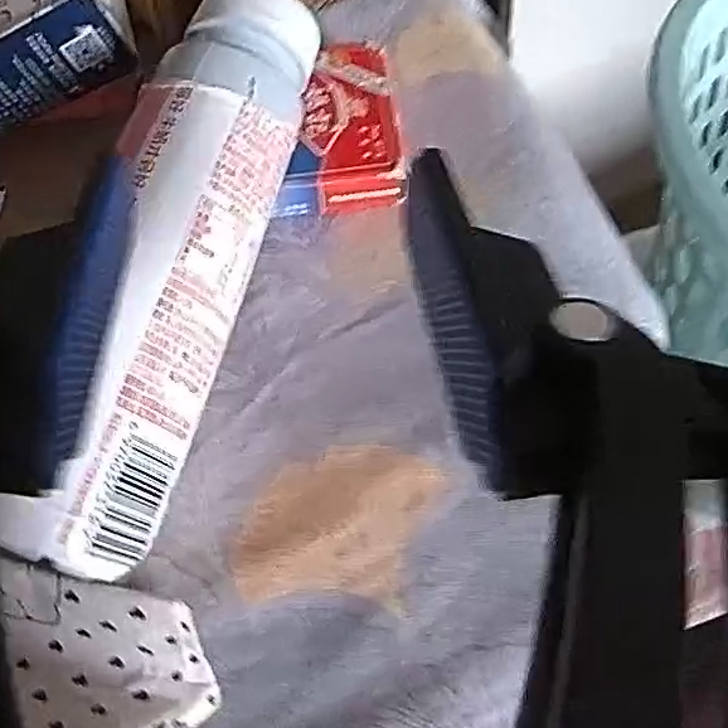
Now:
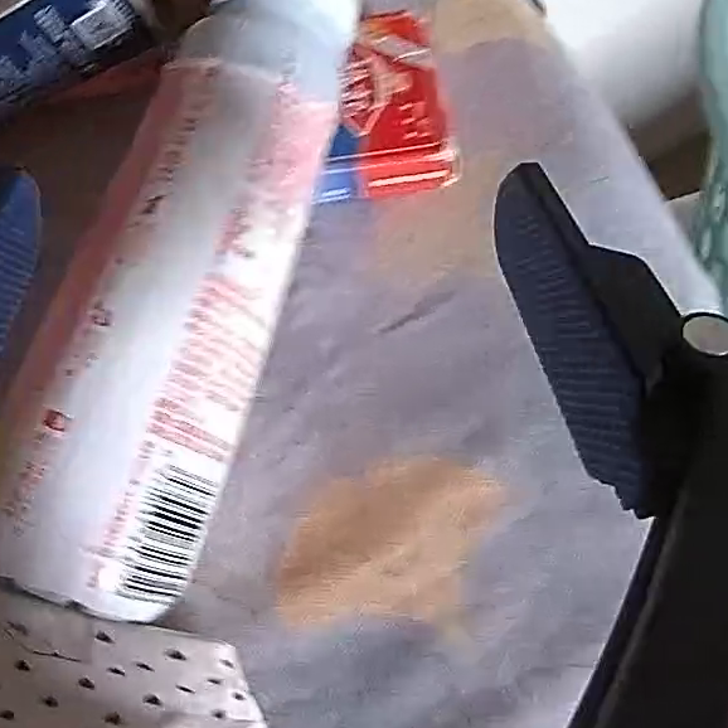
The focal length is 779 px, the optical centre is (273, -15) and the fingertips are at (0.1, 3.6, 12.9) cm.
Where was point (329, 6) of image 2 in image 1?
[292, 36]
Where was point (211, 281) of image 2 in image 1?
[176, 275]
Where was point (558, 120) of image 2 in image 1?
[507, 146]
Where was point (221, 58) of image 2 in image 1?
[191, 80]
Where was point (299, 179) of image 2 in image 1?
[259, 189]
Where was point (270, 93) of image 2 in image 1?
[233, 112]
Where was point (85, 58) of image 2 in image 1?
[71, 80]
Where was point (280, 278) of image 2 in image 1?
[239, 278]
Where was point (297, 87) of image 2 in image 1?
[259, 107]
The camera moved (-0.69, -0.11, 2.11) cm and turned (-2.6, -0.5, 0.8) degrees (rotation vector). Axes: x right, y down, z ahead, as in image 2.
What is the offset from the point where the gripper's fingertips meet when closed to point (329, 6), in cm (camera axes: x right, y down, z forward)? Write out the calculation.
In image 1: (292, 36)
Lens distortion: small
With the camera's turn undone = (292, 36) rotated by (2.6, 0.5, -0.8) degrees = (299, 0)
Parallax in x = 299 − 329 = -30 px
Pixels from centre = 299 − 273 = 26 px
Depth = (focal length × move right − pixels from centre × move ahead) / parallax = (779 × (-0.69) − 26 × 2.11) / (-30) = (-537.51 − 54.86) / (-30) = -592.37 / (-30) = 19.7 cm
Right of the camera = (x − centre x) × depth / focal length = (329 − 273) × 19.7 / 779 = 1.4 cm
Down from the camera = (y − centre y) × depth / focal length = (6 − (-15)) × 19.7 / 779 = 0.5 cm
From the fingertips = (right, down, depth) − fingertips = (1.4, 0.5, 19.7) − (0.1, 3.6, 12.9) = (1.3, -3.1, 6.8) cm
Would closing now pinch that exact spot? no
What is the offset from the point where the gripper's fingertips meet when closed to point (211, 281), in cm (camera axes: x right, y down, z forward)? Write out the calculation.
In image 1: (176, 275)
Lens distortion: noticeable, but triangulation still works here
With the camera's turn undone = (176, 275) rotated by (2.6, 0.5, -0.8) degrees = (188, 236)
Parallax in y = 236 − 281 = -45 px
Pixels from centre = 236 − (-15) = 251 px
Depth = (focal length × move down − pixels from centre × move ahead) / parallax = (779 × (-0.11) − 251 × 2.11) / (-45) = (-85.69 − 529.61) / (-45) = -615.3 / (-45) = 13.7 cm
Right of the camera ≈ -1.2 cm
Down from the camera ≈ 5.5 cm
From the fingertips = (right, down, depth) − fingertips = (-1.2, 5.5, 13.7) − (0.1, 3.6, 12.9) = (-1.3, 1.9, 0.8) cm
Would closing now pinch that exact spot? no
